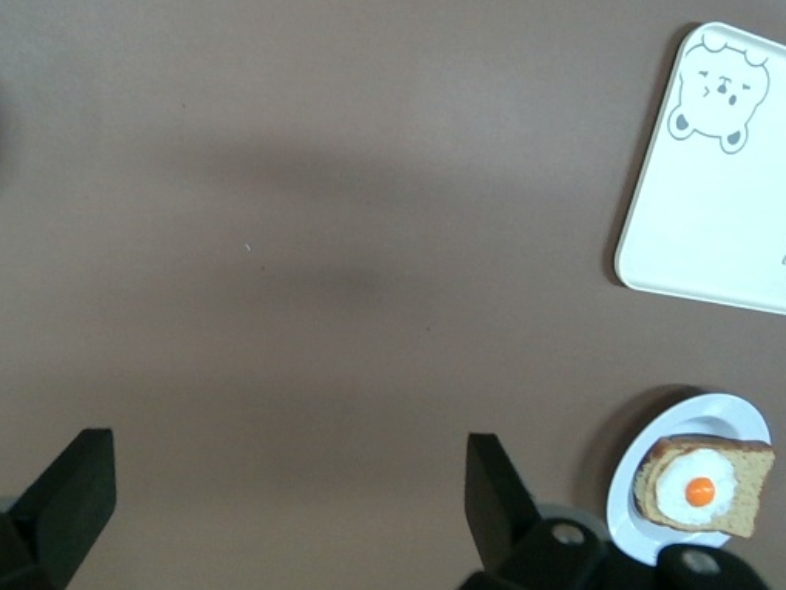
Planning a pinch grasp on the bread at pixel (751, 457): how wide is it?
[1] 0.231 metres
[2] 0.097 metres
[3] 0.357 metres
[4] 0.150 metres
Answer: [4]
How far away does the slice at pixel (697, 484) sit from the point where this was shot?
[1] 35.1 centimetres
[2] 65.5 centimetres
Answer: [2]
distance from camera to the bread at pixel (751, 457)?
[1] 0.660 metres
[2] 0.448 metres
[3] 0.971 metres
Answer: [1]
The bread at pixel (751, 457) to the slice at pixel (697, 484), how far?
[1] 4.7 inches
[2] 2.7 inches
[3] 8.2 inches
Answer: [2]
